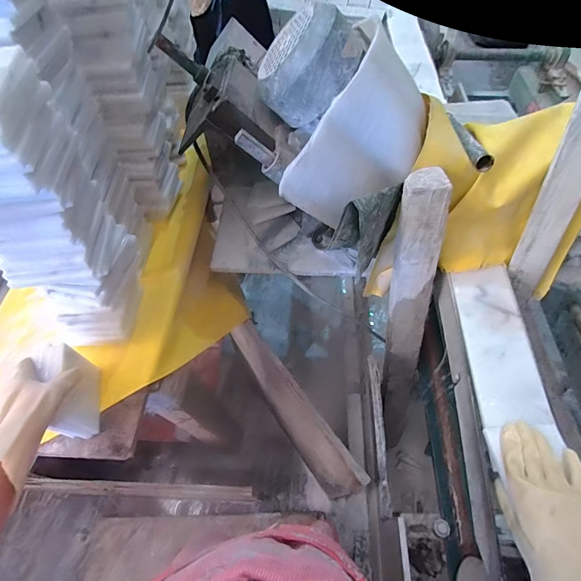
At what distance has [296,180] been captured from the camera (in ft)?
1.71

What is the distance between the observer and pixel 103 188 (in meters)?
0.52

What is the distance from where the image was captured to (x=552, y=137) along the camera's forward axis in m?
0.57

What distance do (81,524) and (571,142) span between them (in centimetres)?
153.8

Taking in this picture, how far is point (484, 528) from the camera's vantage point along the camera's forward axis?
475 millimetres

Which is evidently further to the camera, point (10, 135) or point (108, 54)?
point (108, 54)

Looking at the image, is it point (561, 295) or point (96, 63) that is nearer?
point (96, 63)

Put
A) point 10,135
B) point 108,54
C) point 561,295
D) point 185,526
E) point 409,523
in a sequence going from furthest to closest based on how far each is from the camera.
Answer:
point 561,295 > point 185,526 > point 409,523 > point 108,54 > point 10,135

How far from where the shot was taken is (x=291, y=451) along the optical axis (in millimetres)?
1213

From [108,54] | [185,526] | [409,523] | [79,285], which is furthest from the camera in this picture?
[185,526]

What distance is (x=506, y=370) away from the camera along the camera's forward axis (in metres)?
0.56

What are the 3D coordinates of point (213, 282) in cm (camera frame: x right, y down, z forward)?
(-18.1, -1.8, 82.5)

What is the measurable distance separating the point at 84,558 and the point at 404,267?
49.14 inches

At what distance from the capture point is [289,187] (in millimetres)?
523

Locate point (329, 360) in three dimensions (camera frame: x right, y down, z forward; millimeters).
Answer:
(154, 281, 1411)

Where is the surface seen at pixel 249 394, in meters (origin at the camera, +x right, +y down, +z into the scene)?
(-0.152, 0.388, 1.317)

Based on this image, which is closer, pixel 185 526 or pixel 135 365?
pixel 135 365

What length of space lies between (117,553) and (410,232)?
123.4cm

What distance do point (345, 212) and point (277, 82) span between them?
7.98 inches

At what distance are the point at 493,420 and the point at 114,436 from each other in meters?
0.55

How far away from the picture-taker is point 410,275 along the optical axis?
0.63 metres

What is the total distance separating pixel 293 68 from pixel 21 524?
1.46 m

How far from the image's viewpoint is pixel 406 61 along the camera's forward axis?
1.07m
